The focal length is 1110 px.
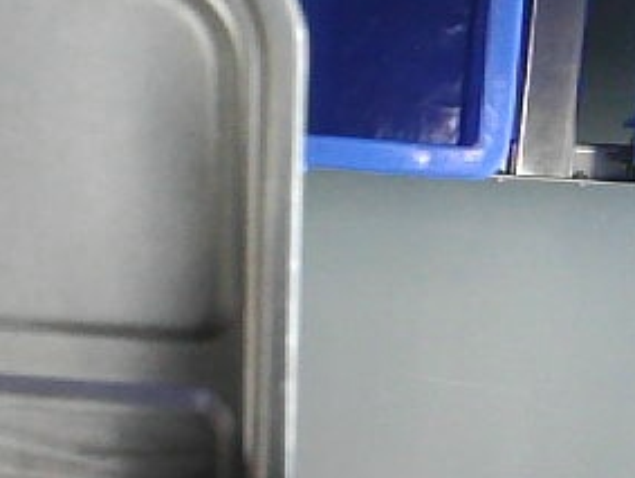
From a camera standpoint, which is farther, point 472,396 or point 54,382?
point 472,396

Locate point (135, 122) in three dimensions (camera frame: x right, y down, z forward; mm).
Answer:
(-21, -13, 126)

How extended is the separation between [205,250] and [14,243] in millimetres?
22

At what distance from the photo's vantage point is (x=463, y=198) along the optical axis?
3.100 ft

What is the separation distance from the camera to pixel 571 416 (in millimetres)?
951

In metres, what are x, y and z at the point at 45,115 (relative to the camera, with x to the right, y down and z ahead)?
(-0.031, -0.014, 0.126)

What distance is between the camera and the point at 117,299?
0.425 ft

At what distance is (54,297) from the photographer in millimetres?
130

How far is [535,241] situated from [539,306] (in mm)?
56

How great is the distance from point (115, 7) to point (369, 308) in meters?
0.846

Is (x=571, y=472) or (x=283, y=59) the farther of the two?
(x=571, y=472)

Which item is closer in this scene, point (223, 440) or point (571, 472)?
point (223, 440)

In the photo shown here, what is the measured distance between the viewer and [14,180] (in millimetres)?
128

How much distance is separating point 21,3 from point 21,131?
0.014 m

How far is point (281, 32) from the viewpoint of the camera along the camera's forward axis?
120 millimetres

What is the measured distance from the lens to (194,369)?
131 millimetres

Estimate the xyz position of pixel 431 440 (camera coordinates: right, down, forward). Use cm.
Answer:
(9.8, 17.4, 95.8)

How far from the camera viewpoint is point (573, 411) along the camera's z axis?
3.118 feet

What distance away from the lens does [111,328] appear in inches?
5.11

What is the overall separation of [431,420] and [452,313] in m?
0.095

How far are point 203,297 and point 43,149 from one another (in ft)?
0.082
